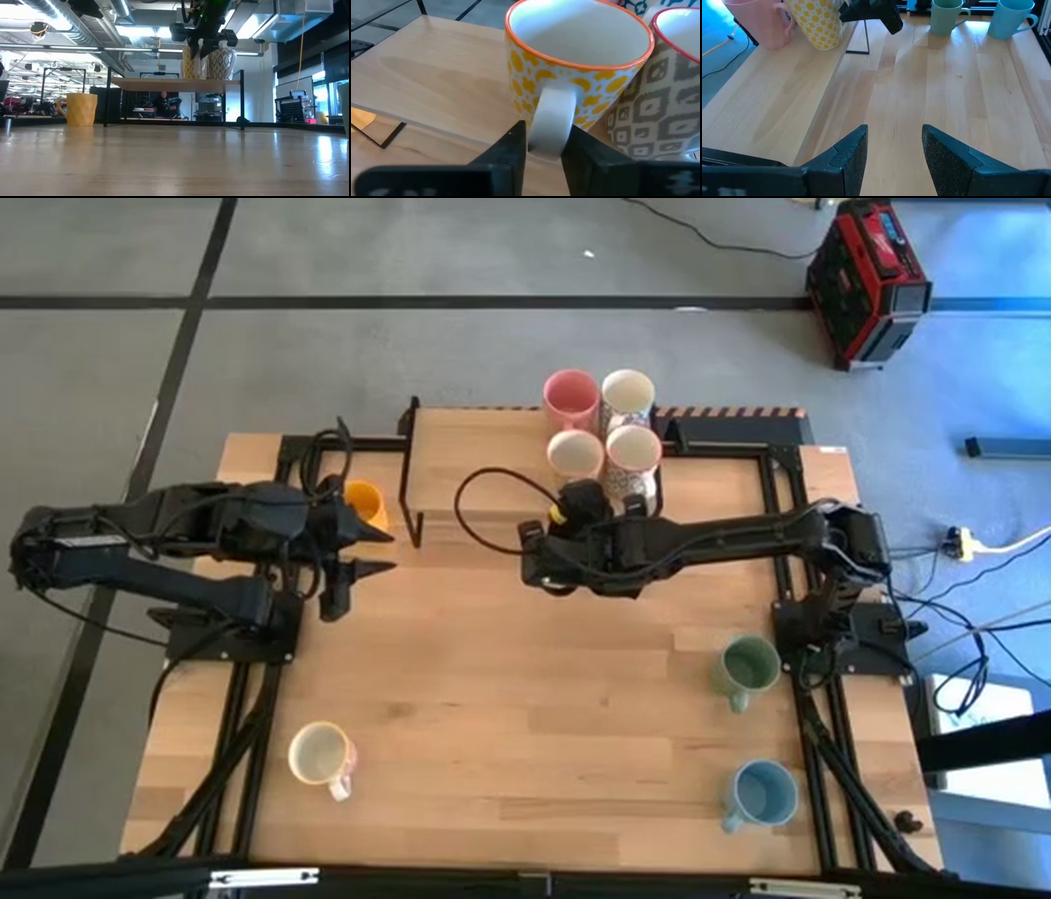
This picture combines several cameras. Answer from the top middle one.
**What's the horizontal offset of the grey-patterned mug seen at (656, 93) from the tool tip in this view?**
Looks like 2.7 inches right.

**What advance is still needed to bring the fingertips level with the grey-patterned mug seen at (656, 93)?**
About 0.2 inches.

